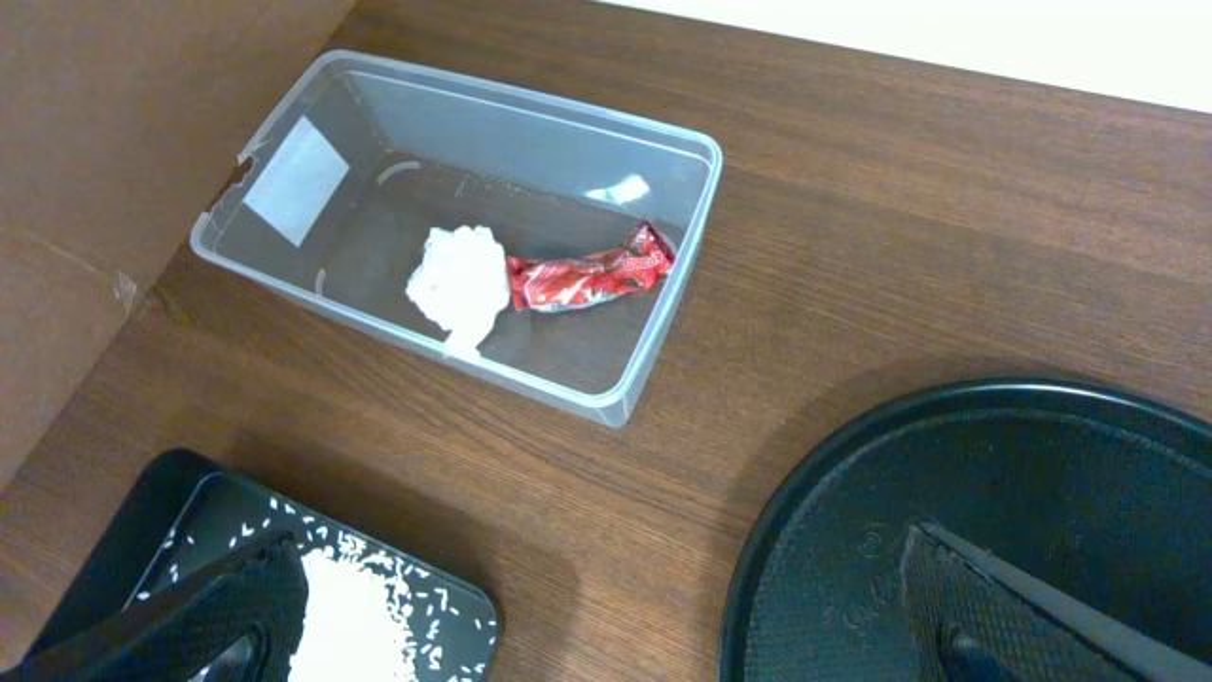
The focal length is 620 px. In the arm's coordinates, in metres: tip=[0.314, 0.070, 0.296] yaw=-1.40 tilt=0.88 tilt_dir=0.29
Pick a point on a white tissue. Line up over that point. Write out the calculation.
White tissue: at (457, 290)
Going straight down, the gripper lands at: (672, 600)
Error right in the picture ≈ -0.147 m
Error up in the picture ≈ 0.205 m
Picture right, in the arm's axes = (cos(yaw), sin(yaw)) = (cos(-1.40), sin(-1.40)) = (0.170, -0.985)
Picture up, in the arm's axes = (-sin(yaw), cos(yaw)) = (0.985, 0.170)
Move = error right * picture right + error up * picture up = -0.147 * (0.170, -0.985) + 0.205 * (0.985, 0.170) = (0.177, 0.180) m
New position = tip + move = (0.314, 0.070) + (0.177, 0.180) = (0.491, 0.250) m
Distance to move = sqrt(0.177^2 + 0.180^2) = 0.252 m
Lined up already (within 0.02 m)? 0.252 >= 0.02, so no
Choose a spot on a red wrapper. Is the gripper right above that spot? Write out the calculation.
Red wrapper: at (557, 285)
Going straight down, the gripper lands at: (672, 600)
Error right in the picture ≈ -0.073 m
Error up in the picture ≈ 0.204 m
Picture right, in the arm's axes = (cos(yaw), sin(yaw)) = (cos(-1.40), sin(-1.40)) = (0.170, -0.985)
Picture up, in the arm's axes = (-sin(yaw), cos(yaw)) = (0.985, 0.170)
Move = error right * picture right + error up * picture up = -0.073 * (0.170, -0.985) + 0.204 * (0.985, 0.170) = (0.189, 0.107) m
New position = tip + move = (0.314, 0.070) + (0.189, 0.107) = (0.503, 0.177) m
Distance to move = sqrt(0.189^2 + 0.107^2) = 0.217 m
Lined up (within 0.02 m)? 0.217 >= 0.02, so no
